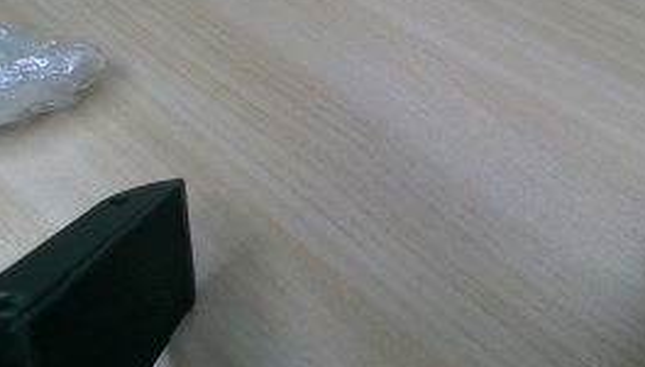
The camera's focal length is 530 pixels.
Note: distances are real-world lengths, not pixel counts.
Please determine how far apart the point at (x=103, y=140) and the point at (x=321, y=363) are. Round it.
around 6cm
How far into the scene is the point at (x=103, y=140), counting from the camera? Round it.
around 12cm
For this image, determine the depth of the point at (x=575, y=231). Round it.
around 10cm
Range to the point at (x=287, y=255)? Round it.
around 10cm
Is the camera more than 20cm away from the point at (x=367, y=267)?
nope
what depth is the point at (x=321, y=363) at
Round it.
around 9cm
